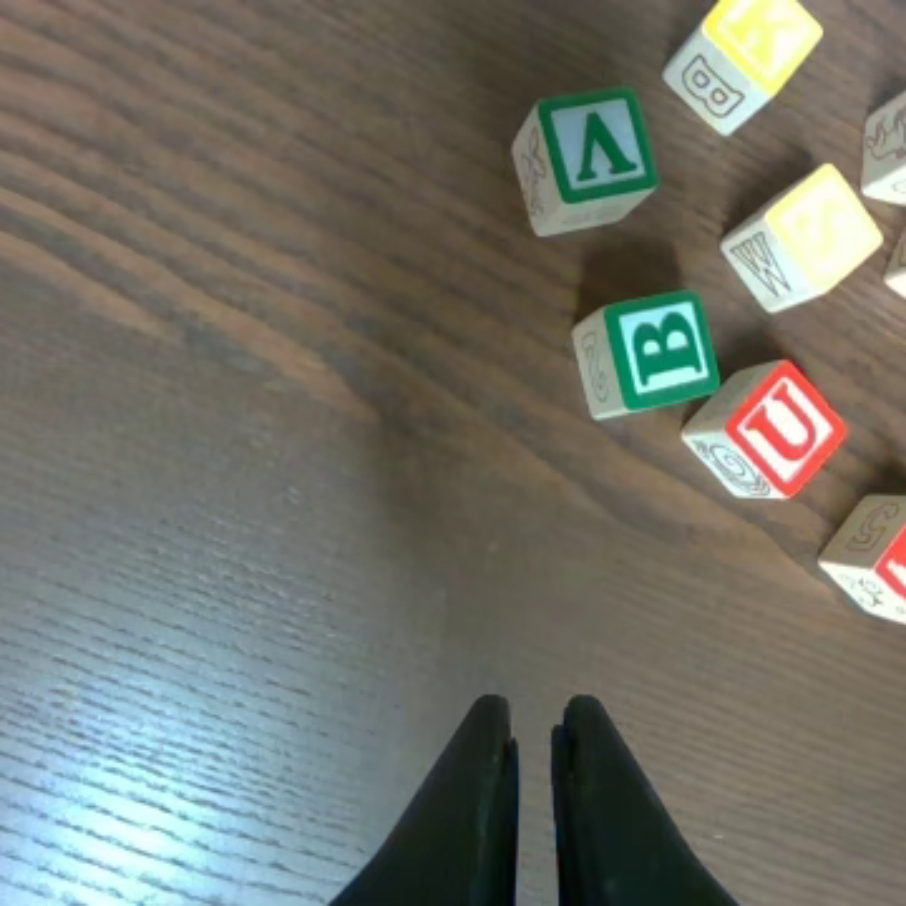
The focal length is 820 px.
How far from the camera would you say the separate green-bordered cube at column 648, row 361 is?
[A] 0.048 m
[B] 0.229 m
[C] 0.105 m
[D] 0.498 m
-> [B]
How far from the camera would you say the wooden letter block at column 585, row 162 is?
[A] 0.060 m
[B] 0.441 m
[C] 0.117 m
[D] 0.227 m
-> [D]
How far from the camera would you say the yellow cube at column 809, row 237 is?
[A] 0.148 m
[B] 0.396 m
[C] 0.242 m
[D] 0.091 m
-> [C]
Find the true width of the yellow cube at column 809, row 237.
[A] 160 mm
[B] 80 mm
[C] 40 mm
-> [C]
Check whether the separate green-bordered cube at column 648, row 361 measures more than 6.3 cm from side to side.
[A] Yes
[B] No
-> [B]
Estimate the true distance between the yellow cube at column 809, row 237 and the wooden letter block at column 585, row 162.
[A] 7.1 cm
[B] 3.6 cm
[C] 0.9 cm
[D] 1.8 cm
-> [A]
